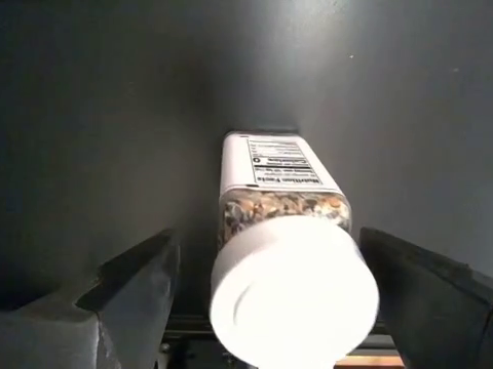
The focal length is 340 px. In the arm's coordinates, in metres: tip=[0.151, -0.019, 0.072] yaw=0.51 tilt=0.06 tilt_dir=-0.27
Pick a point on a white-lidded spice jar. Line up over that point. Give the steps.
White-lidded spice jar: at (294, 288)
Going straight down, the gripper lands at: (274, 245)
Error right in the image ~ -0.001 m
Error up in the image ~ 0.011 m (measured parallel to the ground, though from here the point appears below the landing spot)
Image right, in the arm's axes = (cos(yaw), sin(yaw)) = (cos(0.51), sin(0.51)) = (0.873, 0.488)
Image up, in the arm's axes = (-sin(yaw), cos(yaw)) = (-0.488, 0.873)
Move = error right * image right + error up * image up = -0.001 * (0.873, 0.488) + 0.011 * (-0.488, 0.873) = (-0.006, 0.009) m
Goal = tip + move = (0.151, -0.019) + (-0.006, 0.009) = (0.145, -0.010) m
Distance to move = sqrt((-0.006)**2 + 0.009**2) = 0.011 m
Lined up before moving (within 0.02 m)? 0.011 < 0.02, so yes
